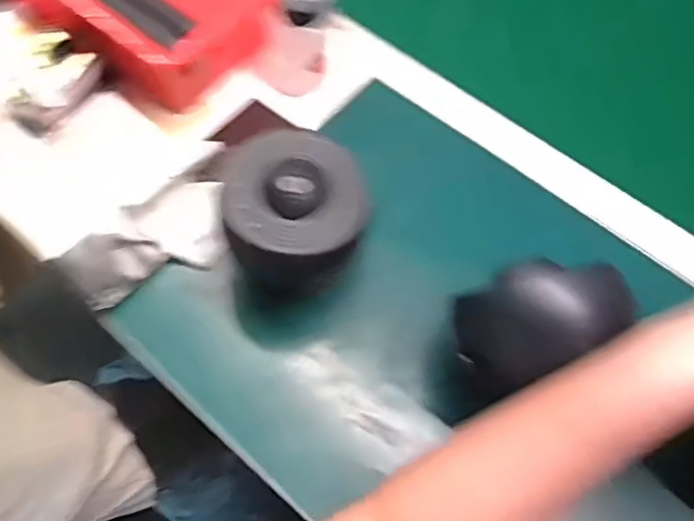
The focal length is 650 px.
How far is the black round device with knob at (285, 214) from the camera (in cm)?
50.1
